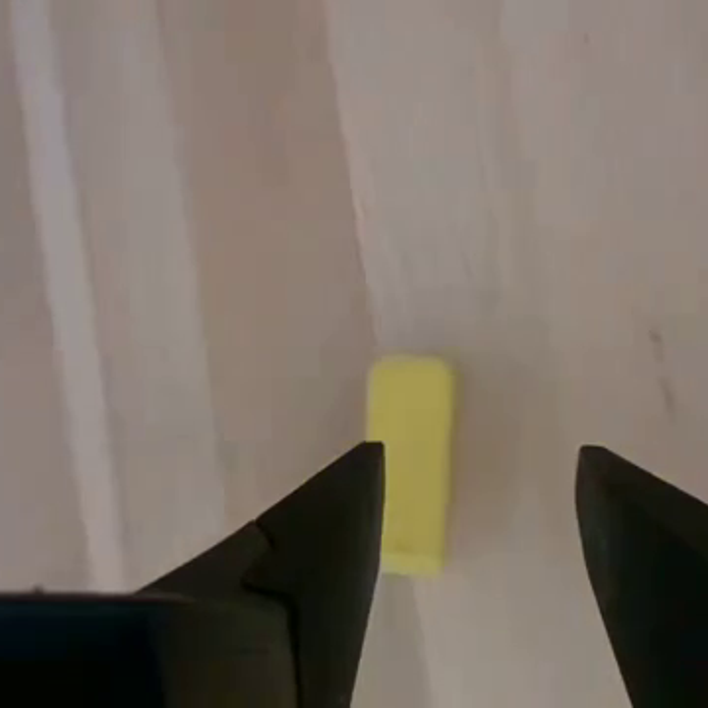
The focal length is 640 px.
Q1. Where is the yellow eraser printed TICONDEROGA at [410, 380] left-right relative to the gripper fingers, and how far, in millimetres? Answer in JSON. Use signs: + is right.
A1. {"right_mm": -12}

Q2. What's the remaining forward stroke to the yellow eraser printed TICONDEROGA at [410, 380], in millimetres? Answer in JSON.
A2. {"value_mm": 52}

